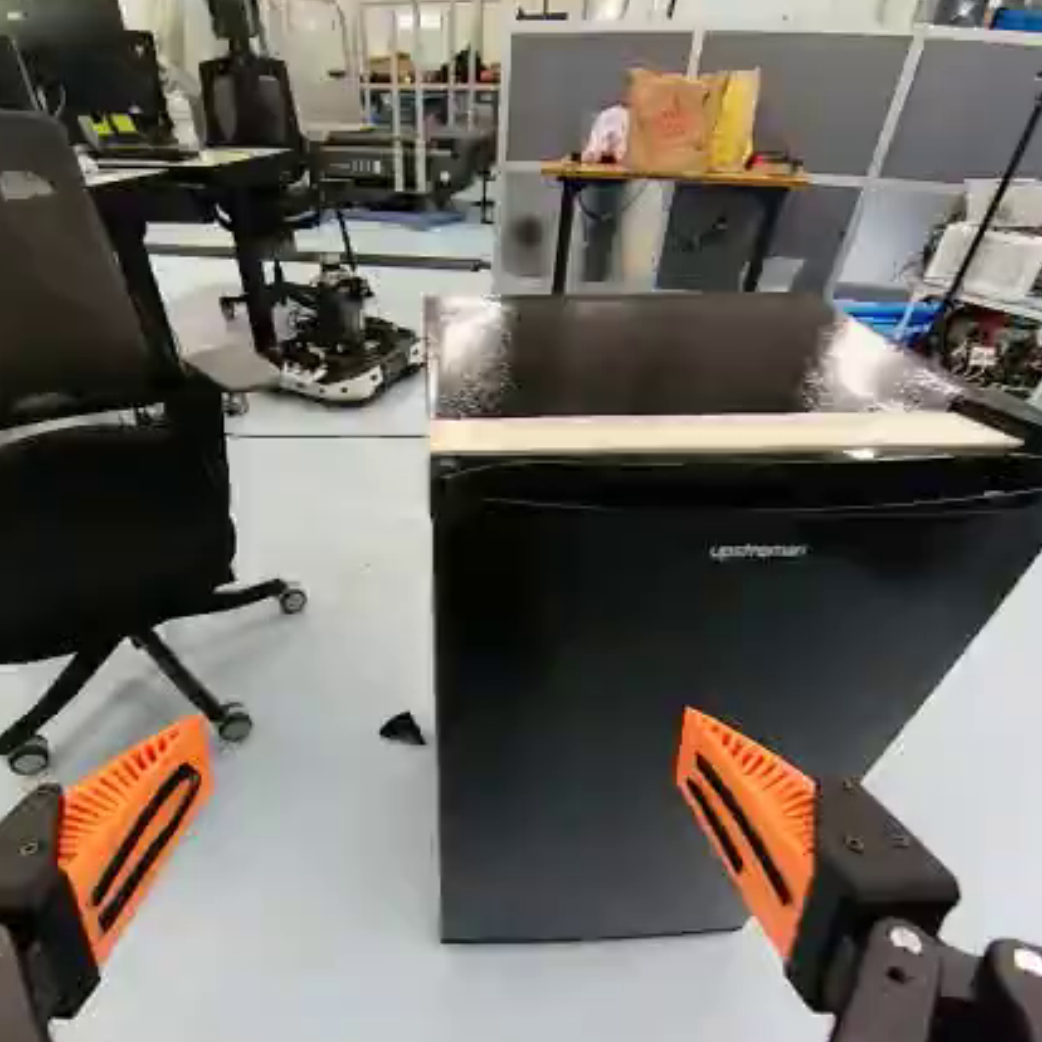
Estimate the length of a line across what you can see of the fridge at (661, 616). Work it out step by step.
True span ≈ 44.8 cm
Opposite edges: (435, 621), (996, 609)
Span in the image = √((996 − 435)² + (621 − 609)²) = 561 px
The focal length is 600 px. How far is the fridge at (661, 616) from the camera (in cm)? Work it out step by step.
Distance = focal length × true span / span in the image = 600 × 44.8 / 561 = 47.9 cm
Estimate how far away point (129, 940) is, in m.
0.916
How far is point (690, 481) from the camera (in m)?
0.397
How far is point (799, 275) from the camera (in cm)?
288.7
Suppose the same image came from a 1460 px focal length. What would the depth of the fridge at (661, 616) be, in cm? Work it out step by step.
Distance = focal length × true span / span in the image = 1460 × 44.8 / 561 = 116.6 cm
